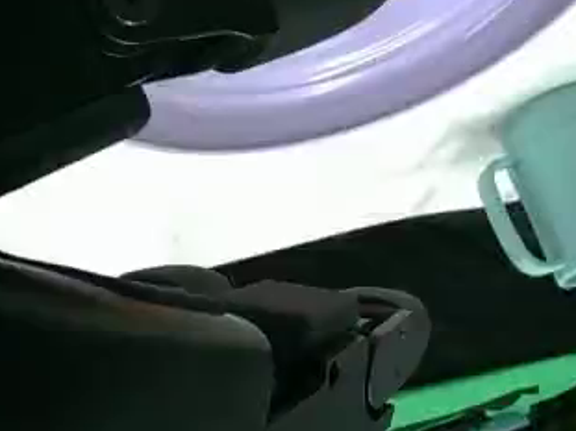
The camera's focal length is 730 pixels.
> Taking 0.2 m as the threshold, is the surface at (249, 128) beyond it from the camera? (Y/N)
Y
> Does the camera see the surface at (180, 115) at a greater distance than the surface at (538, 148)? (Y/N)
N
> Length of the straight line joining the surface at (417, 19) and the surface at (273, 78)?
Around 0.058 m
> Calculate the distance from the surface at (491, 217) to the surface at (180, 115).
Around 0.206 m
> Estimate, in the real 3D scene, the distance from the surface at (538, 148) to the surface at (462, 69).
Around 0.132 m
